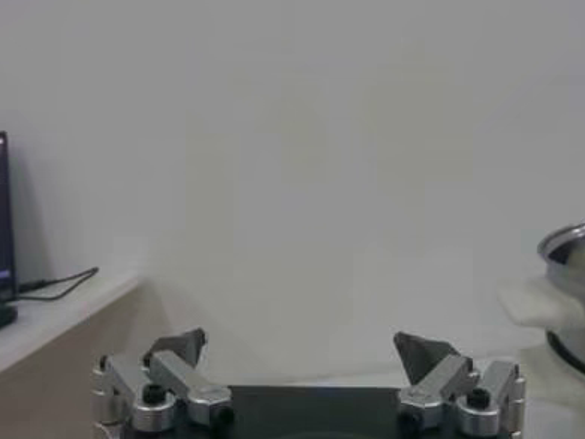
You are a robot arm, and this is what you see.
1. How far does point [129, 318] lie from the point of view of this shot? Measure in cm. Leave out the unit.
80.6
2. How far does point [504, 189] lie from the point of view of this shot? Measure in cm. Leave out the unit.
70.3
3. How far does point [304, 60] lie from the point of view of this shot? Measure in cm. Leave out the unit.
72.7
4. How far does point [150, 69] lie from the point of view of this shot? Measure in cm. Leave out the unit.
76.2
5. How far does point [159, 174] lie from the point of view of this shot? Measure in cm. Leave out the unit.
77.6
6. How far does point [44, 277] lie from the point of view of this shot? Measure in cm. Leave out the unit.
82.0
